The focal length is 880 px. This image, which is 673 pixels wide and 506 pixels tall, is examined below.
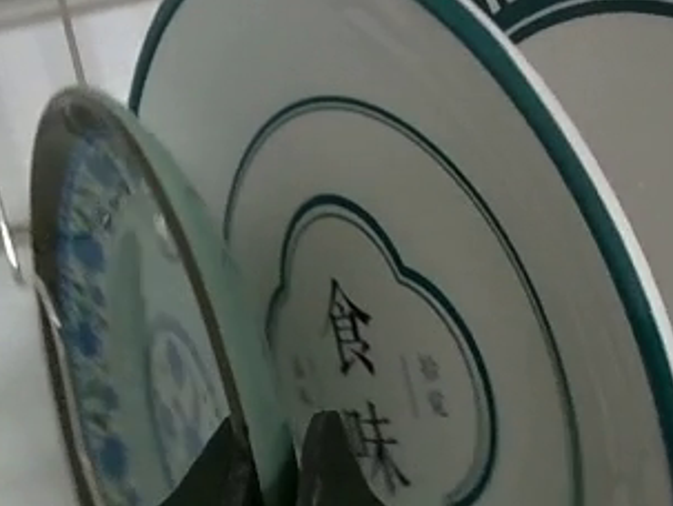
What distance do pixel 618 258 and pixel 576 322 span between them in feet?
0.042

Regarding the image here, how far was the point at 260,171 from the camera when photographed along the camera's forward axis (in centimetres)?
17.5

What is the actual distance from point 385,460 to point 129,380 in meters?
0.067

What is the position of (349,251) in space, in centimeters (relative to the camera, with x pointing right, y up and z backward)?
(0.2, 0.0, -16.1)

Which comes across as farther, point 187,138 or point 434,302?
point 187,138

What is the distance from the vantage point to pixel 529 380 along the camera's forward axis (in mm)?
130

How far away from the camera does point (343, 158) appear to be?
155 millimetres

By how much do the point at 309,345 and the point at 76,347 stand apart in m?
0.071

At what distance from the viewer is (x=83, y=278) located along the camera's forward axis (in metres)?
0.206

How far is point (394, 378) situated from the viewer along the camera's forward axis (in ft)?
0.521

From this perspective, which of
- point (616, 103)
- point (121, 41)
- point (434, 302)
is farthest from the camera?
point (121, 41)

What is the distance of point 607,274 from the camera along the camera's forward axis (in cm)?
11.2

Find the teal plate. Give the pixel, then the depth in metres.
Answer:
[132,351], 0.195 metres

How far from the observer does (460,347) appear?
0.467 ft

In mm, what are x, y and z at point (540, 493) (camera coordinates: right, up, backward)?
(31, -37, -133)

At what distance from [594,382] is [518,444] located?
0.022 meters

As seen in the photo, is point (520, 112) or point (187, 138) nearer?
point (520, 112)

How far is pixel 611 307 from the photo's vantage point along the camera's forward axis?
11.2 centimetres
